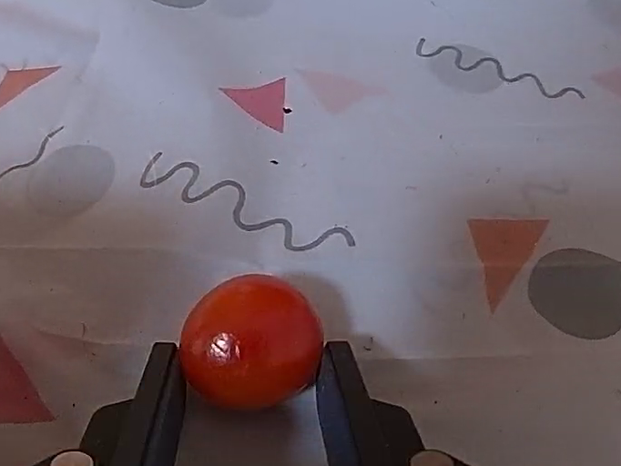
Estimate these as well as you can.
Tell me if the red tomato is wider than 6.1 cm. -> Nope
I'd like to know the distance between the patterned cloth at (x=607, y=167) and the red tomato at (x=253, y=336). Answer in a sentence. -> The segment joining the patterned cloth at (x=607, y=167) and the red tomato at (x=253, y=336) has a length of 12.8 cm.
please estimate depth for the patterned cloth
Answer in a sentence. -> Judging by eye, the patterned cloth is 15.3 cm from the camera.
